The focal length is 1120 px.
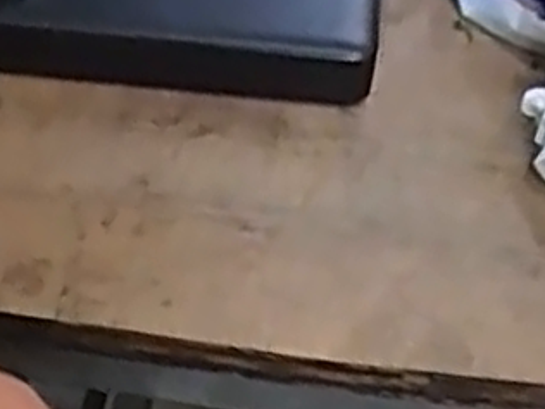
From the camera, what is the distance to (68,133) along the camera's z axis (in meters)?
0.407

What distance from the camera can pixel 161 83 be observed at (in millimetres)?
425

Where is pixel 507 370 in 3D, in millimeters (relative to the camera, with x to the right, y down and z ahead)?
(69, 49, 337)

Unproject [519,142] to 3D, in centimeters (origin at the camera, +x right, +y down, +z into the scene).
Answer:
(8.7, -2.1, 41.7)

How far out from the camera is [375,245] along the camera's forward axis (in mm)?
376

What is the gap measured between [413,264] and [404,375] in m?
0.044

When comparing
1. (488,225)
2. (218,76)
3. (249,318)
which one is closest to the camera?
(249,318)

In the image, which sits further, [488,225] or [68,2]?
[68,2]

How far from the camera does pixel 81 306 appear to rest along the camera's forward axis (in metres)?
0.344

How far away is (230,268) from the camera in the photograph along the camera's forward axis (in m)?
0.362

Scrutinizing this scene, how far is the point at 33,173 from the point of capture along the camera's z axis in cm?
38.9

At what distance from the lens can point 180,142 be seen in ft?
1.343

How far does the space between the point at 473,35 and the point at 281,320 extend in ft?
0.575

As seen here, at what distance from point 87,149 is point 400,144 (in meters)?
0.113

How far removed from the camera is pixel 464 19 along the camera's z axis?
0.473 metres

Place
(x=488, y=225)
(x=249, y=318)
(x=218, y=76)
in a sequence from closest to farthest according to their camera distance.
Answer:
(x=249, y=318) → (x=488, y=225) → (x=218, y=76)

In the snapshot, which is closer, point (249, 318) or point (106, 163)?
point (249, 318)

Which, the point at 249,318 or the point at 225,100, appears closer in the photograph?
the point at 249,318

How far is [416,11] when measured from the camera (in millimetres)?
479

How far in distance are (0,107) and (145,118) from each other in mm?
54

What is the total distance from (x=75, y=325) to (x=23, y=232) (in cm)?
4.3

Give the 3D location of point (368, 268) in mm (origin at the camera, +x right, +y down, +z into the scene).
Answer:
(30, 21, 367)

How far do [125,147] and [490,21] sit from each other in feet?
0.524
